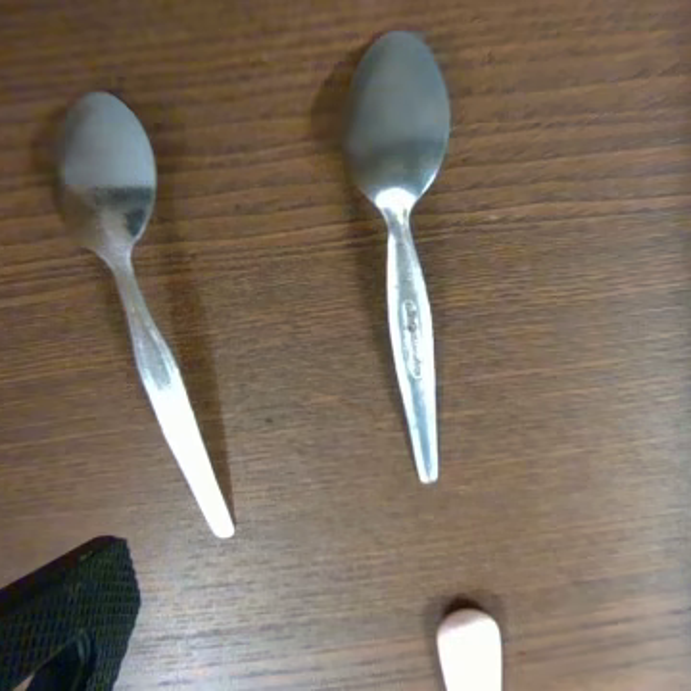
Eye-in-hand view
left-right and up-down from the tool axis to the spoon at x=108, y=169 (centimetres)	left 8.5 and up 4.3
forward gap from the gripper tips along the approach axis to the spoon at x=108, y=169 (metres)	0.094
